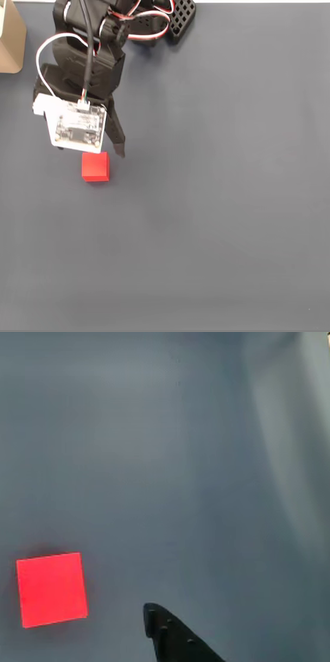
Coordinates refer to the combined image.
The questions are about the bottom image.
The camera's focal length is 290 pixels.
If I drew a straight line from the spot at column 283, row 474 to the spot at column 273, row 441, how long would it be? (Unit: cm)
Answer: 2.7 cm
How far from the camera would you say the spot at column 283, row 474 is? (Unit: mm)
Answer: 269 mm
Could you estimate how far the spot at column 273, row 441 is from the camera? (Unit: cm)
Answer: 27.2 cm
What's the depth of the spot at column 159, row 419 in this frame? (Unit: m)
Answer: 0.234 m
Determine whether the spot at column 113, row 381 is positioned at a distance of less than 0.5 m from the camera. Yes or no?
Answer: yes
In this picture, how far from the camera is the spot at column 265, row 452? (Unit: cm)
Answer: 26.9 cm
